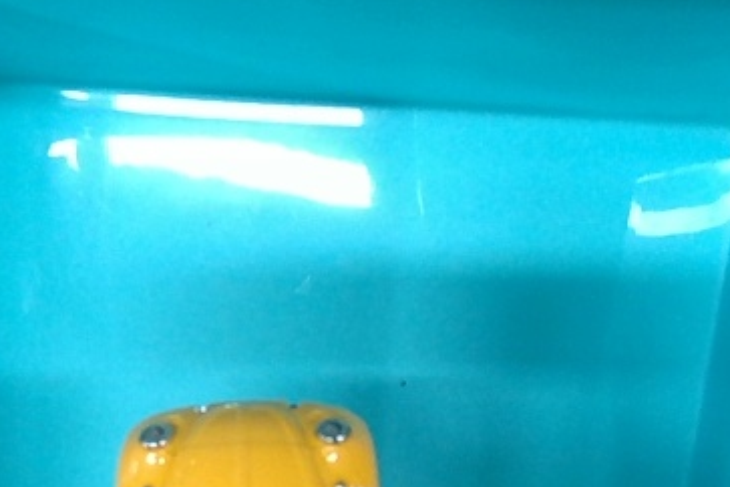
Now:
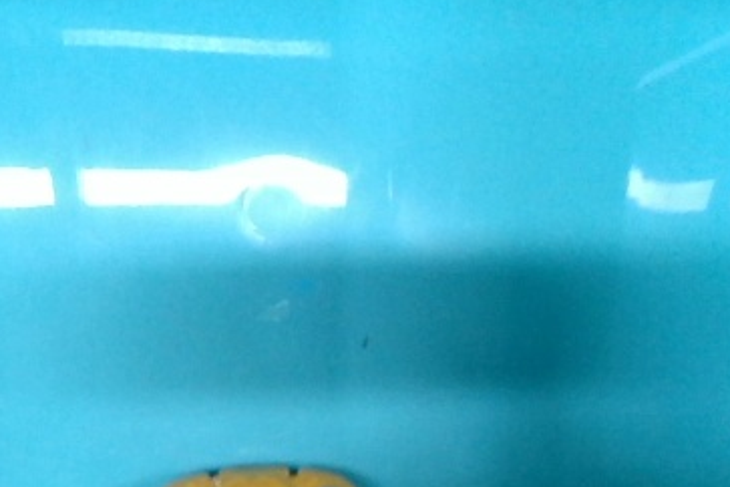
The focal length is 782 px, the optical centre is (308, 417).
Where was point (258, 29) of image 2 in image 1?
[339, 148]
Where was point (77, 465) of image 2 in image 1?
hidden
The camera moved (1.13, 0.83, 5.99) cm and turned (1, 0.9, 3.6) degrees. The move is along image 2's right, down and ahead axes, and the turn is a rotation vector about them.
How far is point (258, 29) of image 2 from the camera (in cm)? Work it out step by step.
Match in image 1: (339, 148)
Lens distortion: small
Corrected for the turn = (339, 148) rotated by (-1, -0.9, -3.6) degrees = (310, 162)
Shift in y = 162 - 29 = 133 px
Pixels from centre = 162 - 417 = -255 px
Depth = (focal length · move down - pixels from centre · move ahead) / shift = (782 · 0.83 - (-255) · 5.99) / 133 = (649.06 - (-1527.45)) / 133 = 2176.51 / 133 = 16.4 cm
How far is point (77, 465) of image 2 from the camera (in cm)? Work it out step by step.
Match in image 1: hidden, so can't triangulate
Depth ≈ 18.1 cm
